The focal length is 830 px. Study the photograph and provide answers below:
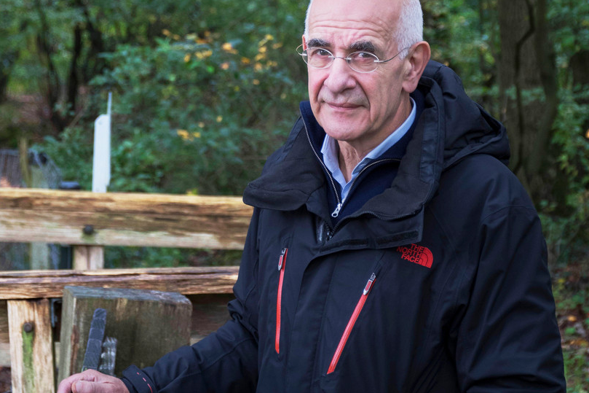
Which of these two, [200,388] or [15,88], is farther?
[15,88]

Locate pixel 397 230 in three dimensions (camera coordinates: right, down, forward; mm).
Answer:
(225, 74, 1828)

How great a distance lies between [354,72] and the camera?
2028 millimetres

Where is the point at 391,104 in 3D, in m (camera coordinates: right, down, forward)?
(0.24, -0.23, 2.06)

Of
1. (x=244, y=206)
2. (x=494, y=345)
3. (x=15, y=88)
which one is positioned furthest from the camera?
(x=15, y=88)

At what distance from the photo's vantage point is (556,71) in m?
7.78

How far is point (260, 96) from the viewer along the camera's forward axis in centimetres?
761

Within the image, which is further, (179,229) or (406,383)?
(179,229)

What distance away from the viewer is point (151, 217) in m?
3.88

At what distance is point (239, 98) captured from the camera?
7.55 m

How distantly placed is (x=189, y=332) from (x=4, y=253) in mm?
5780

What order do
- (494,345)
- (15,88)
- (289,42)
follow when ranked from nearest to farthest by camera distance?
(494,345) < (289,42) < (15,88)

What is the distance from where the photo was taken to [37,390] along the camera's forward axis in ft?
9.33

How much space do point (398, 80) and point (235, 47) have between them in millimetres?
5893

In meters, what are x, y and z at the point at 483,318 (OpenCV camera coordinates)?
(0.40, 0.26, 1.77)

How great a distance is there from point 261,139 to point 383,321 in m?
5.35

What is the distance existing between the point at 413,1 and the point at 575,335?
4951 millimetres

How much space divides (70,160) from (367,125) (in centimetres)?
598

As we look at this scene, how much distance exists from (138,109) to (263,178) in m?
5.83

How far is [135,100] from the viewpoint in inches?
300

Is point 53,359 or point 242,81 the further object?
point 242,81

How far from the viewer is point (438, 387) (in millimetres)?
1882

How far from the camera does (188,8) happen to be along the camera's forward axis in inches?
401
